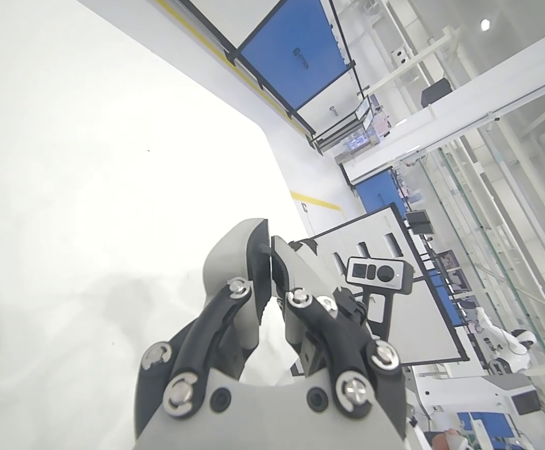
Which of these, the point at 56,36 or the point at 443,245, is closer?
the point at 56,36

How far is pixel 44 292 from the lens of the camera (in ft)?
0.558

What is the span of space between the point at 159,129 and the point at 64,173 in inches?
6.34

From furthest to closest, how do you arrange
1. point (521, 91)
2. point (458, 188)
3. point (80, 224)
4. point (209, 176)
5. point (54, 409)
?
point (458, 188), point (521, 91), point (209, 176), point (80, 224), point (54, 409)

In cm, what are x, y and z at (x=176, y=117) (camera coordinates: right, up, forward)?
(-16.0, 17.7, 38.7)

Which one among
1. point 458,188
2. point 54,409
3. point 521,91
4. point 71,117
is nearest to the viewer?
point 54,409

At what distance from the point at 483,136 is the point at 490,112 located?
3.407 feet

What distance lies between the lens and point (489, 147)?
10.980ft

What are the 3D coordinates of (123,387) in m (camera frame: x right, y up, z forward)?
(-0.126, -0.136, 0.182)

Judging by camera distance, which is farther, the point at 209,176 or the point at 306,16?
the point at 306,16

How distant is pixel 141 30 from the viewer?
136.8 centimetres

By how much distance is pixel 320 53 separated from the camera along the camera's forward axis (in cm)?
246.1

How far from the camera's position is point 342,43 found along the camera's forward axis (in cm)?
242.9

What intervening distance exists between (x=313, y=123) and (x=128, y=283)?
12.299ft

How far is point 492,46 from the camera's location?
126.65 inches

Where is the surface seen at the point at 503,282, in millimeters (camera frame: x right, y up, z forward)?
(3555, -877, 3500)

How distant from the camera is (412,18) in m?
3.870

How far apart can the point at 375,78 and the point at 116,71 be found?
4.809 metres

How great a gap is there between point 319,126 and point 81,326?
388.7cm

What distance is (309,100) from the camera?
3.043m

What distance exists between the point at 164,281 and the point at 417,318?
0.976 m

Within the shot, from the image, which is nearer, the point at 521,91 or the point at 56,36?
the point at 56,36

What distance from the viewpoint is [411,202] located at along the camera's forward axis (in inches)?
155.06
